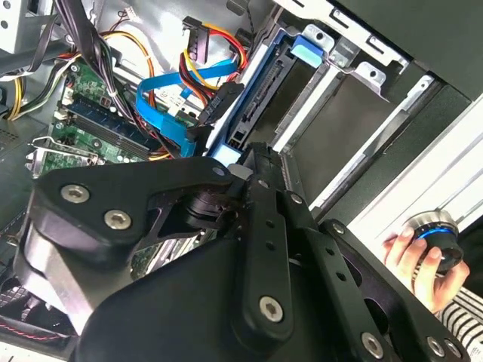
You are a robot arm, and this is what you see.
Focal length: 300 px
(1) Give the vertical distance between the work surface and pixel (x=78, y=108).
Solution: 3 centimetres.
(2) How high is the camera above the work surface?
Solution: 32 centimetres.
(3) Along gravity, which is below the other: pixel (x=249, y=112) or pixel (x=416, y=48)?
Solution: Pixel (x=249, y=112).
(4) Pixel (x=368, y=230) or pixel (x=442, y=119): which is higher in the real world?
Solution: Pixel (x=442, y=119).
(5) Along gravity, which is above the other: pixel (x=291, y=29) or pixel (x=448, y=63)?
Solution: Pixel (x=448, y=63).
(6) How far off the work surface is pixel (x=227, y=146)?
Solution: 15 centimetres.
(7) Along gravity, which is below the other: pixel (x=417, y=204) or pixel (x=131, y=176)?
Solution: Pixel (x=417, y=204).
